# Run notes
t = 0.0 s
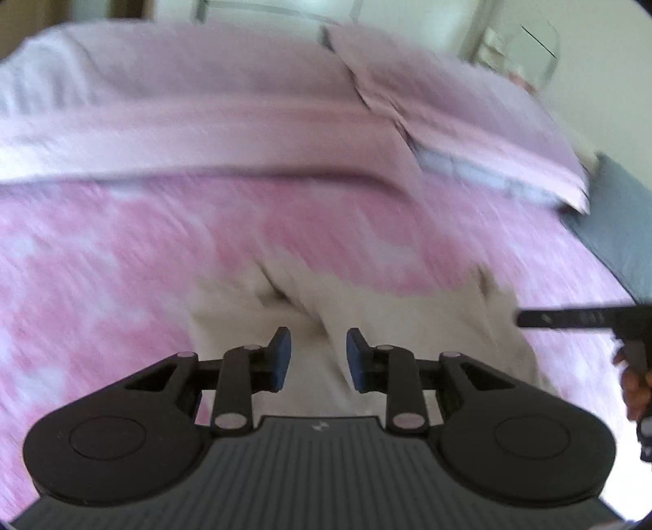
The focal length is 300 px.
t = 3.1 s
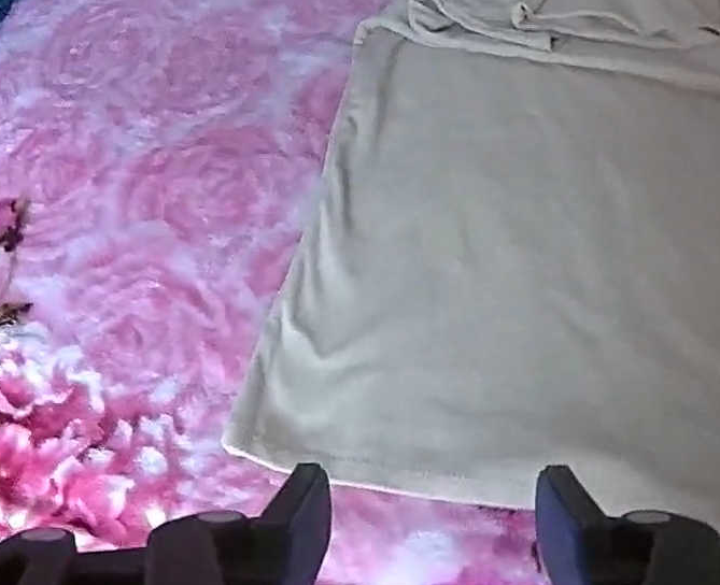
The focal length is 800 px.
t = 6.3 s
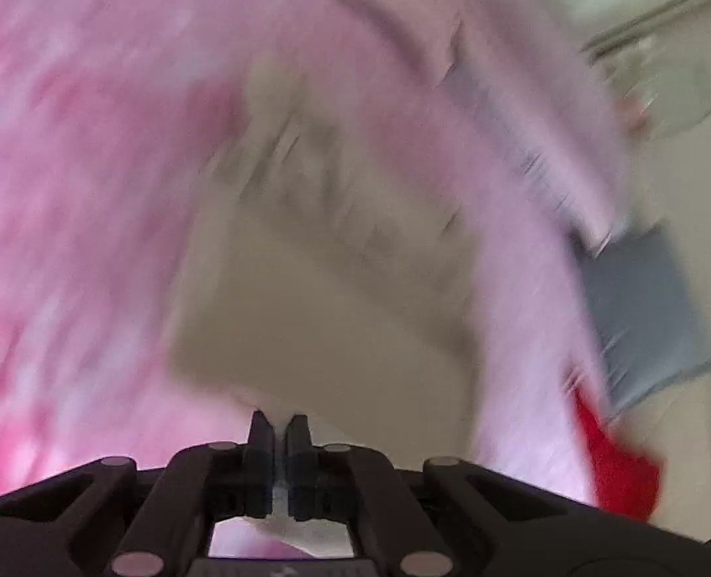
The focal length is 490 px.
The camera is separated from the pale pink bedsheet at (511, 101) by 89.5 cm.
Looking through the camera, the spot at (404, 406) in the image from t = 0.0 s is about 6.7 cm away.
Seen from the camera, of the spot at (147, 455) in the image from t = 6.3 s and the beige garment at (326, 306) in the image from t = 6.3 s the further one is the beige garment at (326, 306) in the image from t = 6.3 s.
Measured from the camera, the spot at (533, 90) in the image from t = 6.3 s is 86.5 cm away.
